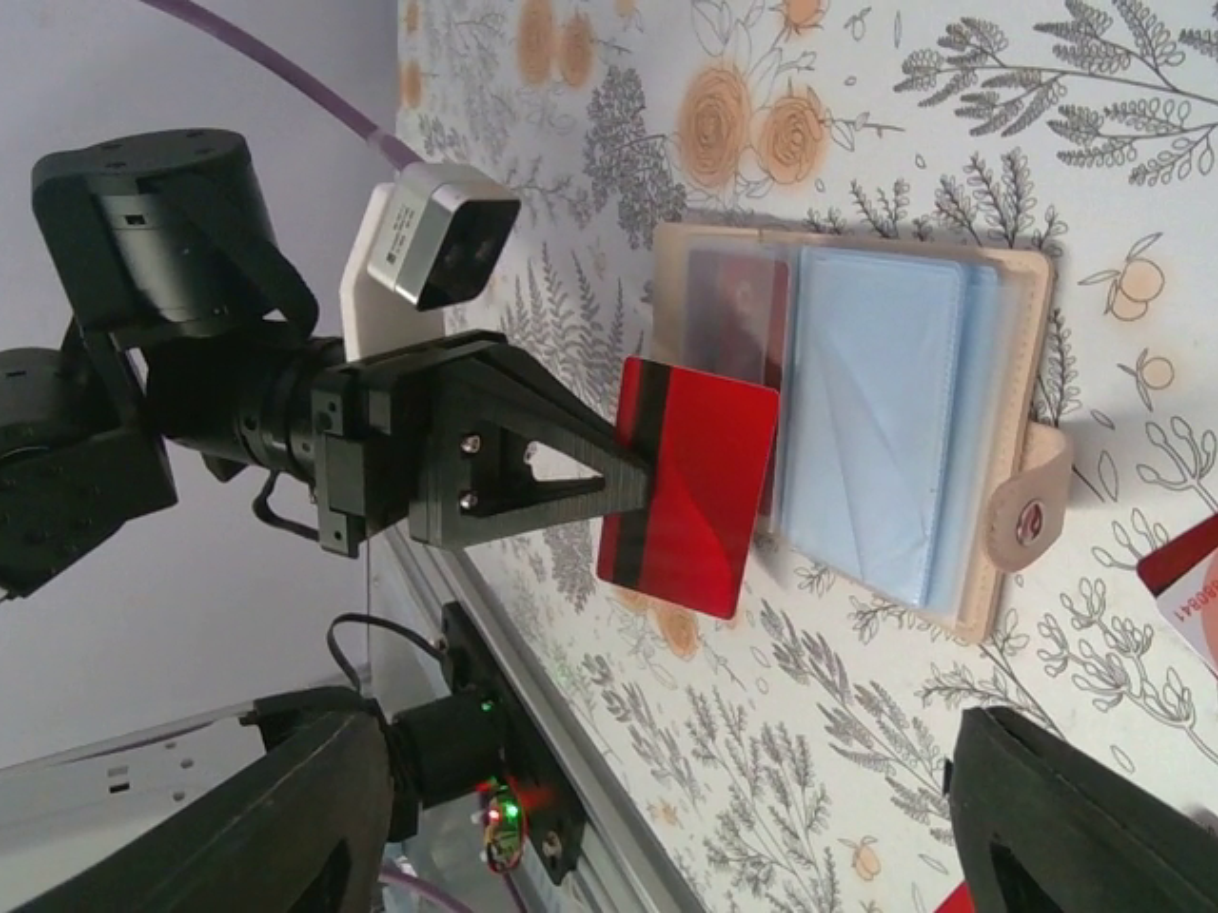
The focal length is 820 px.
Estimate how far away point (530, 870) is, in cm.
53.7
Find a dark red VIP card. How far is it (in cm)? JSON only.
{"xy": [695, 423], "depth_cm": 27.0}
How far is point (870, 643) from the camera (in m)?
0.26
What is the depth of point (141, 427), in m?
0.29
